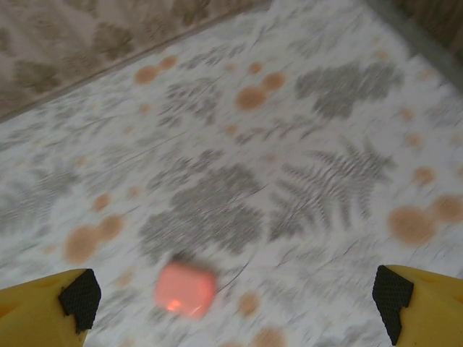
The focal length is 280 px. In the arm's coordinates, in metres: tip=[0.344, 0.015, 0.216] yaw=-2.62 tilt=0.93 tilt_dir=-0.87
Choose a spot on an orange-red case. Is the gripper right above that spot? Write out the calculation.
Orange-red case: pixel (184, 289)
Spot straight below the gripper: (285, 303)
Gap right in the image ≈ -0.091 m
Gap up in the image ≈ 0.014 m
Image right, in the arm's axes = (cos(yaw), sin(yaw)) = (cos(-2.62), sin(-2.62)) = (-0.867, -0.498)
Image up, in the arm's axes = (-sin(yaw), cos(yaw)) = (0.498, -0.867)
Move = gap right × image right + gap up × image up = -0.091 × (-0.867, -0.498) + 0.014 × (0.498, -0.867) = (0.086, 0.033) m
Goal = tip + move = (0.344, 0.015) + (0.086, 0.033) = (0.430, 0.048) m
Length of the move = √(0.086² + 0.033²) = 0.092 m
Lined up (within 0.02 m)? 0.092 ≥ 0.02, so no
